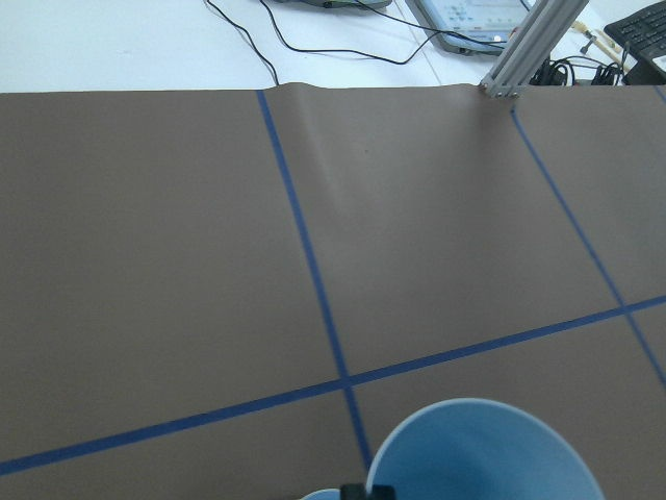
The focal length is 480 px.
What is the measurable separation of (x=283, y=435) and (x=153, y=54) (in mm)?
627

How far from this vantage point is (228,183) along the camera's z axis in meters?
0.553

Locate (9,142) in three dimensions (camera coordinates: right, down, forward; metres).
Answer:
(-0.339, -0.116, 0.505)

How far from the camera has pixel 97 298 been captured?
1.471 feet

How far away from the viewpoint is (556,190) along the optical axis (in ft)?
2.322

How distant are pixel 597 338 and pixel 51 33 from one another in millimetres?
877

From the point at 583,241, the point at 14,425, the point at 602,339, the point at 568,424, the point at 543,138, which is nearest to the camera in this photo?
the point at 14,425

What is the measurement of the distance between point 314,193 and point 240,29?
17.51 inches

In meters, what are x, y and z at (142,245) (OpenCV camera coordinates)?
(-0.193, -0.008, 0.487)

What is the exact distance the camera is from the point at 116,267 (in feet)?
1.537

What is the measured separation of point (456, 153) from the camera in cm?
68.7

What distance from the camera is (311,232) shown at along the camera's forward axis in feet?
1.808

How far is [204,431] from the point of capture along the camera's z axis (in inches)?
16.40

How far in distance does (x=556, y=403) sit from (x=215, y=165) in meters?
0.465

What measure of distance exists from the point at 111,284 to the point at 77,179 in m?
0.129

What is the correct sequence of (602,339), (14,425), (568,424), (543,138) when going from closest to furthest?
(14,425) → (568,424) → (602,339) → (543,138)

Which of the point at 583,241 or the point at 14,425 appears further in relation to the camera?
the point at 583,241

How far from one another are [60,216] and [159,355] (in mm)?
177

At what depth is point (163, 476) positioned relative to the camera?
0.391 metres

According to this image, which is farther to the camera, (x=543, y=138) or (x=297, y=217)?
(x=543, y=138)

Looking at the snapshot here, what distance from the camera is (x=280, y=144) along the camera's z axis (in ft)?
1.985

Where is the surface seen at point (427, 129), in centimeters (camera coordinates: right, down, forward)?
(13.4, -17.7, 69.6)

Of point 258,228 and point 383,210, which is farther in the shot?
point 383,210
